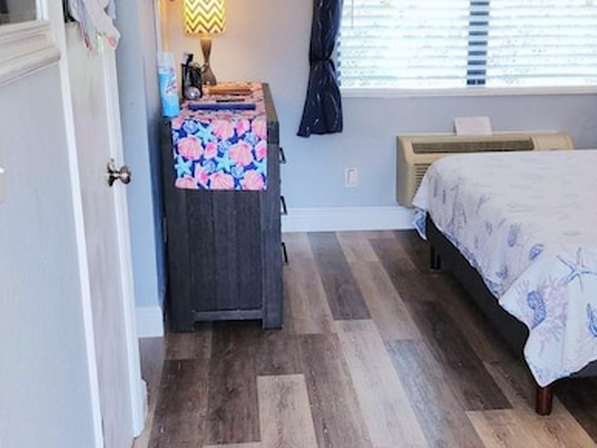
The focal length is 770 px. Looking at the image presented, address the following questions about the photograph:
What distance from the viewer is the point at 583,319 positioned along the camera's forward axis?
2.46m

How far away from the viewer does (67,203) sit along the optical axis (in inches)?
67.5

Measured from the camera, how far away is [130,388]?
2.51m

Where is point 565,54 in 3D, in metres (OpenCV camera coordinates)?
(1.64, -1.04, 4.59)

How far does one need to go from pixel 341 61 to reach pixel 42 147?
10.6 ft

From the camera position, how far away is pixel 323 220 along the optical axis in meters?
4.76

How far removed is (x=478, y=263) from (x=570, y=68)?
6.90ft

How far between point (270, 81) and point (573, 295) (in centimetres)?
253

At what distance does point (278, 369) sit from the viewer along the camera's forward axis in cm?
304

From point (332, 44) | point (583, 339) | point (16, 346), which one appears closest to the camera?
point (16, 346)

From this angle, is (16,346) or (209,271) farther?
(209,271)

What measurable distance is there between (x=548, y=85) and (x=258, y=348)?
259cm

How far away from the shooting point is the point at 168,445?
8.36ft

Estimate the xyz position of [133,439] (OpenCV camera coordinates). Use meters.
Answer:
(-0.53, 0.69, 2.56)

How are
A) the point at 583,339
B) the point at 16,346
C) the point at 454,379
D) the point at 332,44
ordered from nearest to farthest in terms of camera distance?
the point at 16,346 → the point at 583,339 → the point at 454,379 → the point at 332,44

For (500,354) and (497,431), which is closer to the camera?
(497,431)

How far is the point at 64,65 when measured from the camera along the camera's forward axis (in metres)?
1.68

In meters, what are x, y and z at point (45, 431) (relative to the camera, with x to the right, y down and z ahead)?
(-0.47, 0.38, 1.49)

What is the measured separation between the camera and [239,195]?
10.6 ft

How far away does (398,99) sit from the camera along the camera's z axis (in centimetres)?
459

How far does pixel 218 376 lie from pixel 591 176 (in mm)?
1846

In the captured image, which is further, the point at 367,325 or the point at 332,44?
the point at 332,44

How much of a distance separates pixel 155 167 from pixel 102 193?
122cm
